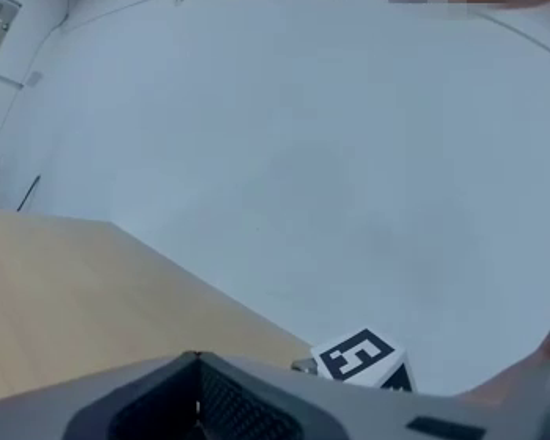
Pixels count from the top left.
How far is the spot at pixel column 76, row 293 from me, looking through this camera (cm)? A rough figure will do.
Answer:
That's 36 cm.
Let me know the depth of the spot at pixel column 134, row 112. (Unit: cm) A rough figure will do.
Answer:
That's 100 cm.
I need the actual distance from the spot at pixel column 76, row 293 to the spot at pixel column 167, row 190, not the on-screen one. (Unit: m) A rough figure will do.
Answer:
Estimated: 0.63 m.
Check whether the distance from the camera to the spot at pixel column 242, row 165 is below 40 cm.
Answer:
No
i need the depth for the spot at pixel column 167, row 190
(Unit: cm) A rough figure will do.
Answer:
The camera is 92 cm from the spot at pixel column 167, row 190.
